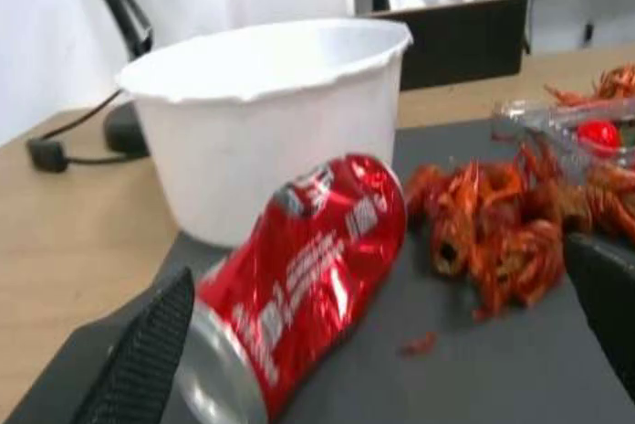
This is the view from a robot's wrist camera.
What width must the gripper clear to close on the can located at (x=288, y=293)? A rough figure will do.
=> 6 cm.
